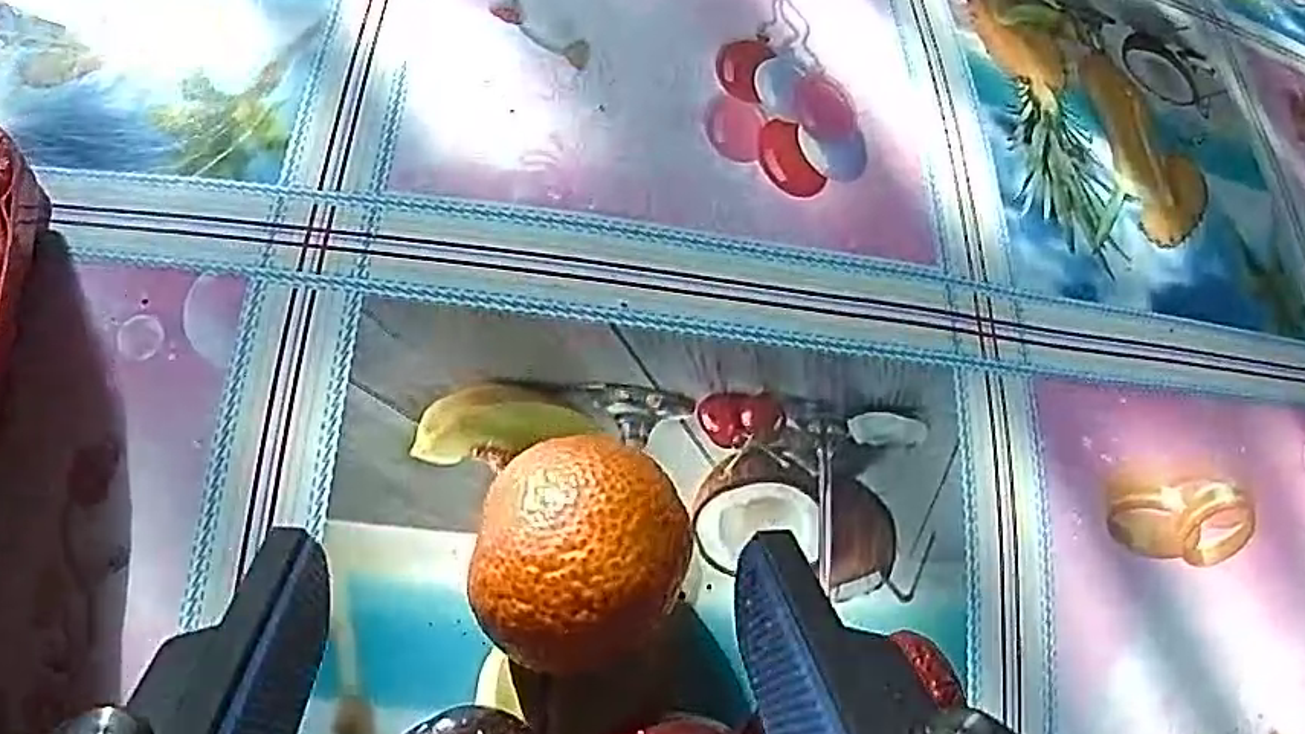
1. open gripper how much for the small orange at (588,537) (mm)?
Edge to edge, the small orange at (588,537) spans 29 mm.
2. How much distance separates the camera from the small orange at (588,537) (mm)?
From the viewpoint of this photo, the small orange at (588,537) is 124 mm away.
